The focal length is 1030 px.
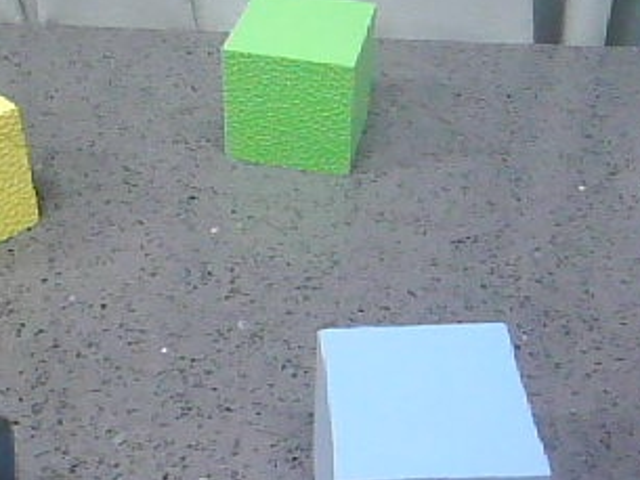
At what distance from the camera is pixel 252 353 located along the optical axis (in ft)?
1.30

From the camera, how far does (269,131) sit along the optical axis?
1.574 feet

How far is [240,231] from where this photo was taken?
454mm

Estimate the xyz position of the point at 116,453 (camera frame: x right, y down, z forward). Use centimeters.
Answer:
(-7.0, 7.4, 35.7)

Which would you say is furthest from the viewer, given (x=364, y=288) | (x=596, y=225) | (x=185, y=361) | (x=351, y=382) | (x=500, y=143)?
(x=500, y=143)

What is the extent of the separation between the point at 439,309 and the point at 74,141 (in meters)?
0.20

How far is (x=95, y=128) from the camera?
512 mm

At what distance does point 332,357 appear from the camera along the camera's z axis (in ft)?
1.02

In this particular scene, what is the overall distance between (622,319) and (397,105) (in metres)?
0.18

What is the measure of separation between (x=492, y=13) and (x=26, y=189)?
289 millimetres

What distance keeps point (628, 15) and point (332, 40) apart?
23.4 centimetres

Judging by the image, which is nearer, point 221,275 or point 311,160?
point 221,275

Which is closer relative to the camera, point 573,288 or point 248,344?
point 248,344

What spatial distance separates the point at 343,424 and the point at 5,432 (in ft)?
0.64

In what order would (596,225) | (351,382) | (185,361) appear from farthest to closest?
(596,225) → (185,361) → (351,382)

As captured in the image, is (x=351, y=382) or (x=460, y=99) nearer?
(x=351, y=382)

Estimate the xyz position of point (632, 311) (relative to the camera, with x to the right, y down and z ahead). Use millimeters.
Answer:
(128, 29, 421)

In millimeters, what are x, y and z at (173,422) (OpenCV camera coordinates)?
(-52, 65, 369)

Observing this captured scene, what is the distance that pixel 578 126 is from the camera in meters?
0.53

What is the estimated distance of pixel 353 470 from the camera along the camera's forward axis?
0.28m

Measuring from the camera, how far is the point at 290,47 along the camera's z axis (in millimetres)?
460

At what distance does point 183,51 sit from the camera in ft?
1.89

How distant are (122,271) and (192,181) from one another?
69mm
